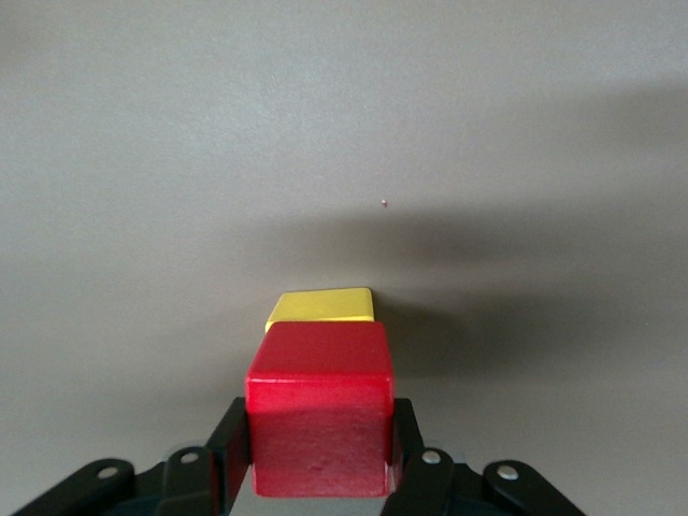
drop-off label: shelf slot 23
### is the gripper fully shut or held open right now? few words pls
Partly open, around a block

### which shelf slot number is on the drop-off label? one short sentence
The drop-off label says shelf slot 23.

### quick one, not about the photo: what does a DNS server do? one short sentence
It translates domain names into IP addresses.

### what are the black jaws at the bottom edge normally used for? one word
Gripping

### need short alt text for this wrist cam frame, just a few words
Gripper with two colored blocks

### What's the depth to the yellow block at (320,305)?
Around 20.9 centimeters.

